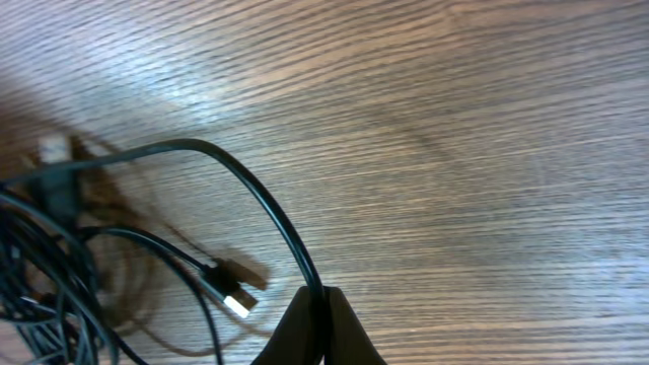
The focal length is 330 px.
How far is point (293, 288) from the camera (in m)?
0.16
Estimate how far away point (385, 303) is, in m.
0.15
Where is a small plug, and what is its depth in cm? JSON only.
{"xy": [219, 282], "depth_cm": 16.6}
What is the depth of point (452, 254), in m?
0.14
